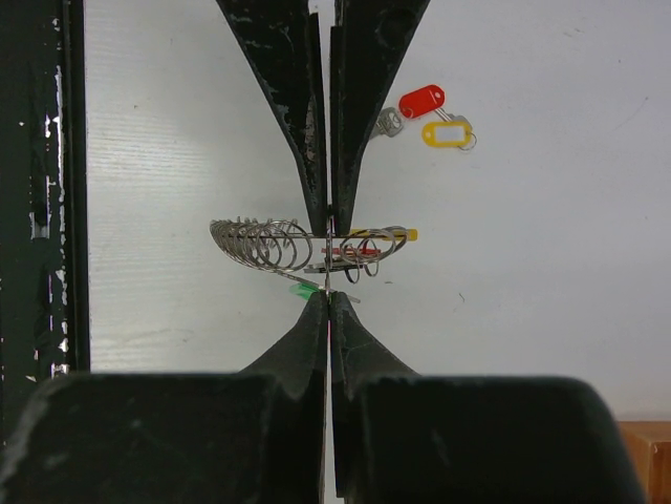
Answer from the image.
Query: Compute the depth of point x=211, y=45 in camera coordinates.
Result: 12.5 in
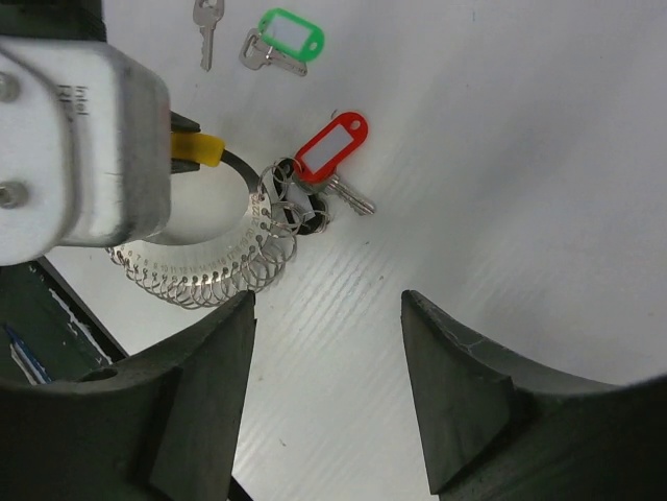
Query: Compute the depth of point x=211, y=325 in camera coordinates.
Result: 4.2 in
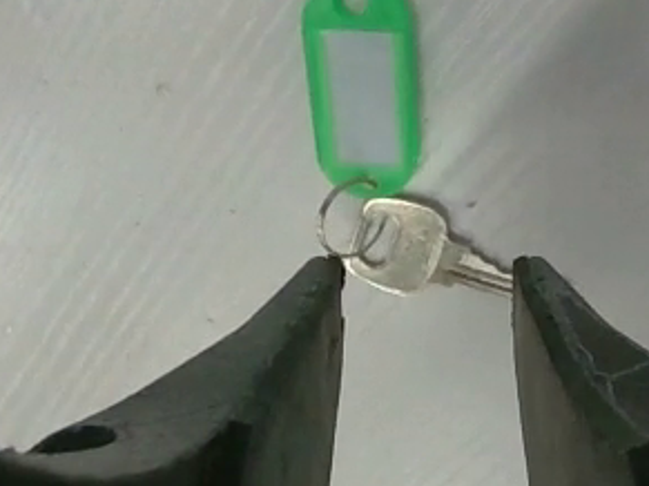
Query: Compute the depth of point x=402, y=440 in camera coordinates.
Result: 8.9 in
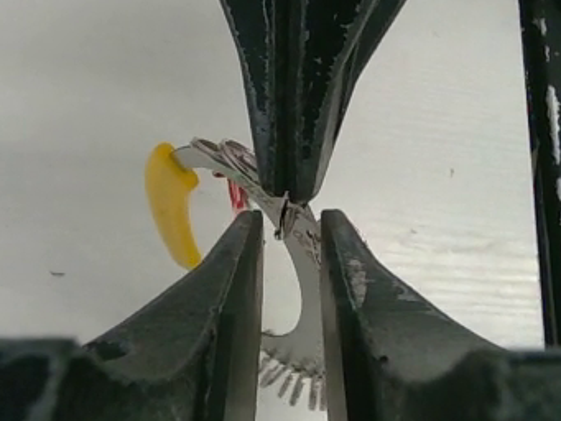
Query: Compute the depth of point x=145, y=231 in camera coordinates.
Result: 12.3 in
